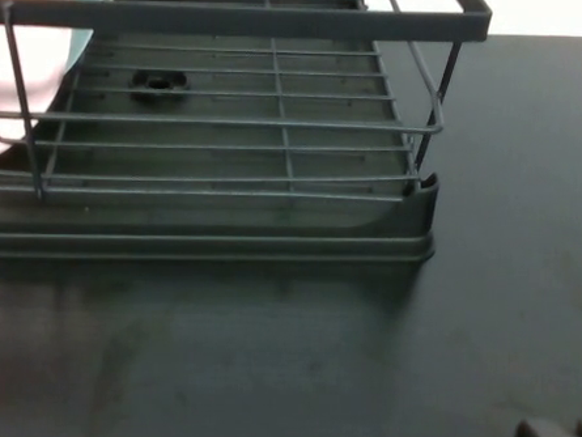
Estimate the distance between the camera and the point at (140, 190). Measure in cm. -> approximately 42.1 centimeters
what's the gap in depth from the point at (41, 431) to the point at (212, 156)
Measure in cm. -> approximately 15.2 centimeters
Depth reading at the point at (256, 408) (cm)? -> approximately 34.2 centimeters
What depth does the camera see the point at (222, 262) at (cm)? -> approximately 41.6 centimeters
